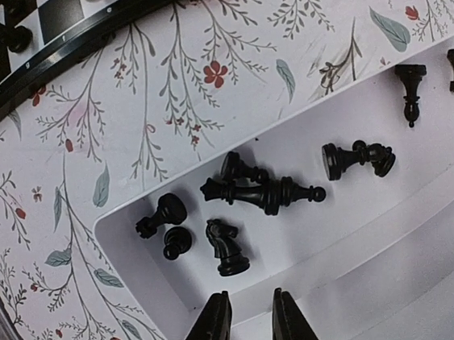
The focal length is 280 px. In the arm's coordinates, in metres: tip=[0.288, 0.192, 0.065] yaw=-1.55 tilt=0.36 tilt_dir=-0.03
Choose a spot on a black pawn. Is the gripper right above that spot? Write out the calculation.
Black pawn: at (410, 75)
Spot straight below the gripper: (247, 247)
Error right in the picture ≈ 0.094 m
Error up in the picture ≈ 0.096 m
Picture right, in the arm's axes = (cos(yaw), sin(yaw)) = (cos(-1.55), sin(-1.55)) = (0.021, -1.000)
Picture up, in the arm's axes = (-sin(yaw), cos(yaw)) = (1.000, 0.021)
Move = error right × picture right + error up × picture up = 0.094 × (0.021, -1.000) + 0.096 × (1.000, 0.021) = (0.098, -0.092) m
Target = tip + move = (0.288, 0.192) + (0.098, -0.092) = (0.386, 0.100) m
Length of the move = √(0.098² + (-0.092)²) = 0.134 m
Lined up (within 0.02 m)? 0.134 ≥ 0.02, so no
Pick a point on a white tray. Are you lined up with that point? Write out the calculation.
White tray: at (384, 283)
Spot straight below the gripper: (247, 247)
Error right in the picture ≈ 0.090 m
Error up in the picture ≈ -0.034 m
Picture right, in the arm's axes = (cos(yaw), sin(yaw)) = (cos(-1.55), sin(-1.55)) = (0.021, -1.000)
Picture up, in the arm's axes = (-sin(yaw), cos(yaw)) = (1.000, 0.021)
Move = error right × picture right + error up × picture up = 0.090 × (0.021, -1.000) + (-0.034) × (1.000, 0.021) = (-0.032, -0.091) m
Target = tip + move = (0.288, 0.192) + (-0.032, -0.091) = (0.256, 0.101) m
Length of the move = √((-0.032)² + (-0.091)²) = 0.096 m
Lined up (within 0.02 m)? 0.096 ≥ 0.02, so no
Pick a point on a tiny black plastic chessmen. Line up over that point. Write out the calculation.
Tiny black plastic chessmen: at (339, 159)
Spot straight below the gripper: (247, 247)
Error right in the picture ≈ 0.048 m
Error up in the picture ≈ 0.049 m
Picture right, in the arm's axes = (cos(yaw), sin(yaw)) = (cos(-1.55), sin(-1.55)) = (0.021, -1.000)
Picture up, in the arm's axes = (-sin(yaw), cos(yaw)) = (1.000, 0.021)
Move = error right × picture right + error up × picture up = 0.048 × (0.021, -1.000) + 0.049 × (1.000, 0.021) = (0.050, -0.047) m
Target = tip + move = (0.288, 0.192) + (0.050, -0.047) = (0.338, 0.145) m
Length of the move = √(0.050² + (-0.047)²) = 0.069 m
Lined up before moving (within 0.02 m)? 0.069 ≥ 0.02, so no
